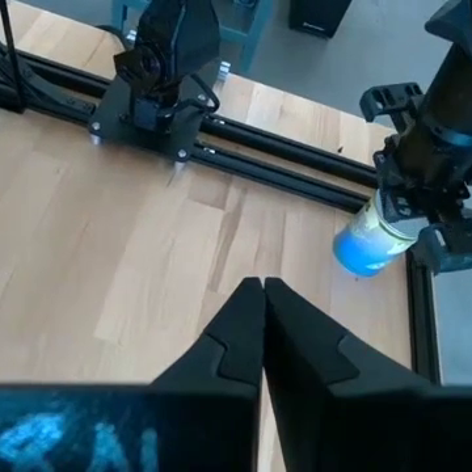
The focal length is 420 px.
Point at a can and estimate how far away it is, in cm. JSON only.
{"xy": [373, 240], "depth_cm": 45.4}
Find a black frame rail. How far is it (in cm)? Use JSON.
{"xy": [32, 84], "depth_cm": 49.1}
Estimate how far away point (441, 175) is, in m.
0.326
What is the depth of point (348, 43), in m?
2.343
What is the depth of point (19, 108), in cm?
51.4
